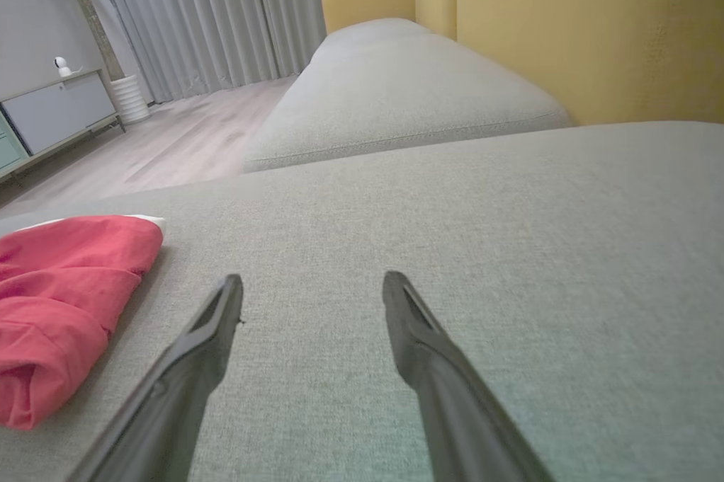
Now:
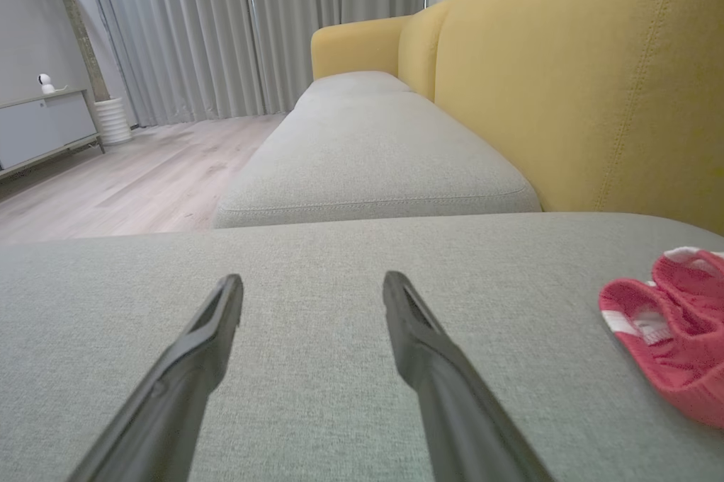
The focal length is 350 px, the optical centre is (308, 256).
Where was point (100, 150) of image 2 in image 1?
[121, 129]
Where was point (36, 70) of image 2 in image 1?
[51, 54]
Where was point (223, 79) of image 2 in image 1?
[234, 45]
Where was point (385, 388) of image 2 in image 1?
[424, 271]
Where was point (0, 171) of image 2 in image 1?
[30, 157]
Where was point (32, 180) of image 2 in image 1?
[61, 164]
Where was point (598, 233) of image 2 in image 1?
[634, 136]
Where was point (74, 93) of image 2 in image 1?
[90, 74]
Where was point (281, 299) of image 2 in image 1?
[318, 214]
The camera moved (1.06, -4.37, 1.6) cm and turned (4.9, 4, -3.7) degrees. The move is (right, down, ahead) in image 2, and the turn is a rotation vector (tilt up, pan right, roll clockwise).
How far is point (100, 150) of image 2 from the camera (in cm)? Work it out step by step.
Same point in image 1: (121, 129)
Lens distortion: small
Without the rotation = (121, 129) rotated by (-4.9, -4, 3.7) degrees = (102, 145)
Parallax in y = 145 - 150 = -5 px, too small to triangulate
Depth by eye ≈ 285.9 cm
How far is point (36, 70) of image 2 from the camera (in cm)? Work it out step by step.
Same point in image 1: (51, 54)
Lens distortion: too large to triangulate
Depth by eye ≈ 248.9 cm
